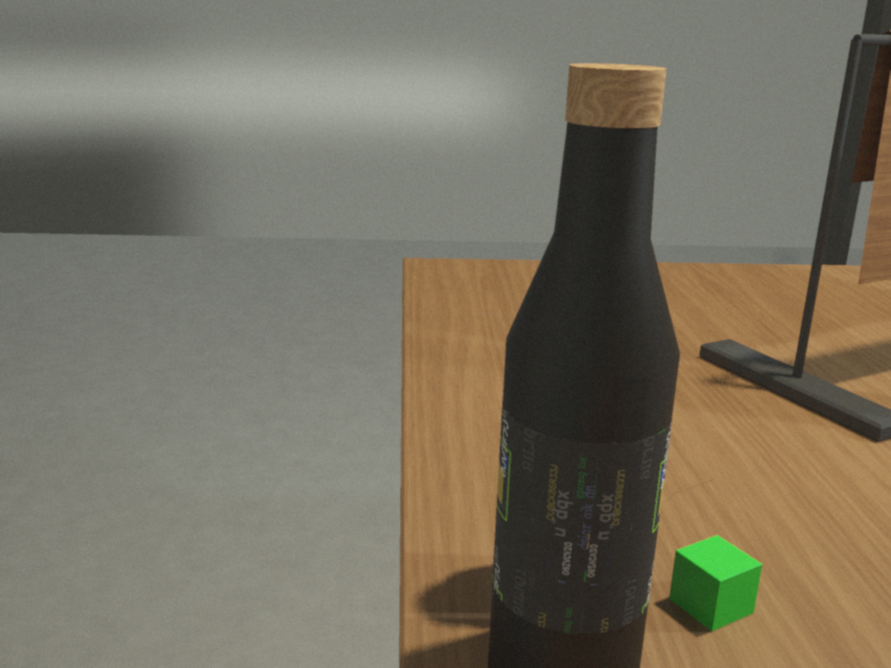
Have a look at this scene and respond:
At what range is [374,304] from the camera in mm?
3738

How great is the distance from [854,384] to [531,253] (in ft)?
13.12

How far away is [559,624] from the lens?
1.033 ft

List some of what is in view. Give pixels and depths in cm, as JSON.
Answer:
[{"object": "bottle", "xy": [587, 397], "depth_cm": 28.4}]

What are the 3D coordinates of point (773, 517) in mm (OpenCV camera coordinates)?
(173, 97, 469)

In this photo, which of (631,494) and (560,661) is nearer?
(631,494)

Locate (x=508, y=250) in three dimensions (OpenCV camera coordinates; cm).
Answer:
(33.1, -44.1, 467.1)

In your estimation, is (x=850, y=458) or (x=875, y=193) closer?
(x=850, y=458)

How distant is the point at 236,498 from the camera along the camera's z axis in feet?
7.33

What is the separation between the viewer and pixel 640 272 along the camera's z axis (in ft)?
0.93

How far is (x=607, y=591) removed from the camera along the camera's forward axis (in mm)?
310

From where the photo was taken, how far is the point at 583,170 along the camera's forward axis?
0.911 feet

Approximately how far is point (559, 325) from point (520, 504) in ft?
0.22

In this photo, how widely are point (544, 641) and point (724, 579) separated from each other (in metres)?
0.10

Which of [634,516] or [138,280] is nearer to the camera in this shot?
[634,516]

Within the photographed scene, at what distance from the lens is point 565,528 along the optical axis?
0.30 metres

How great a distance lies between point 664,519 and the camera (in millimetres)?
464

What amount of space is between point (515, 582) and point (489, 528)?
0.430 feet
